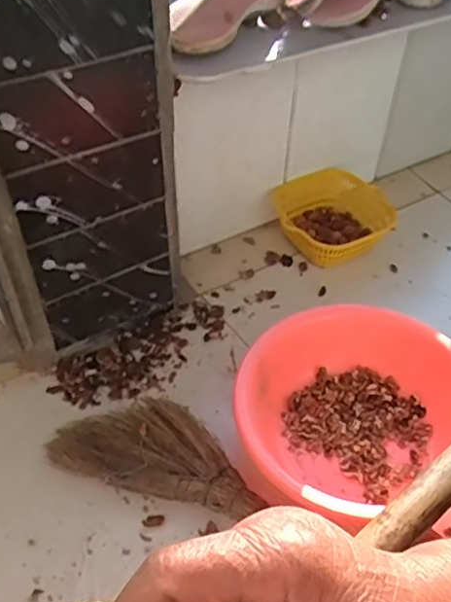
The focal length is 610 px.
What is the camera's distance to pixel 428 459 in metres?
0.832

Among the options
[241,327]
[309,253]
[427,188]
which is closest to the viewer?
[241,327]

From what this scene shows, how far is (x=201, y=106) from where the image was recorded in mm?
932

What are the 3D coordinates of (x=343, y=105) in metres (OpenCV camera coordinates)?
(0.217, -0.352, 1.148)

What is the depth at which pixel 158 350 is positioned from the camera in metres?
0.990

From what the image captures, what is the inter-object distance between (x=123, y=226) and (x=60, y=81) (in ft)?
0.719

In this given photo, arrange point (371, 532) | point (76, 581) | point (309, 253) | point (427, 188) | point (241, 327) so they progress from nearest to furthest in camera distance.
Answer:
point (371, 532) < point (76, 581) < point (241, 327) < point (309, 253) < point (427, 188)

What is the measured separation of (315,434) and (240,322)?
25.5cm

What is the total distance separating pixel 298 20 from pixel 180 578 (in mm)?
917

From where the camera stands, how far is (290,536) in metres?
0.192

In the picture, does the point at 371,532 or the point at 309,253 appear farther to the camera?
the point at 309,253

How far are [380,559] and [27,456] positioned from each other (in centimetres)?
73.4

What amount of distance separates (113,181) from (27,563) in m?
0.488

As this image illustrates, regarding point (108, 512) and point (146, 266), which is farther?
point (146, 266)

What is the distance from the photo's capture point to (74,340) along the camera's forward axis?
94.9cm

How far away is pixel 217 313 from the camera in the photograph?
104.1 centimetres

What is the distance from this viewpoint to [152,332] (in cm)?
101.6

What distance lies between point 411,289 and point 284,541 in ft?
3.305

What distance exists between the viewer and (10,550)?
0.756 metres

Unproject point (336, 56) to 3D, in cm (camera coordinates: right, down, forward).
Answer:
(17.6, -37.8, 99.6)

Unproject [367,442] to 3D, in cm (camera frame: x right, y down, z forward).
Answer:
(20.4, 20.3, 85.0)

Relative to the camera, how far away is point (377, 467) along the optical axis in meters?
0.821

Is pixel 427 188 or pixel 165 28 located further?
pixel 427 188
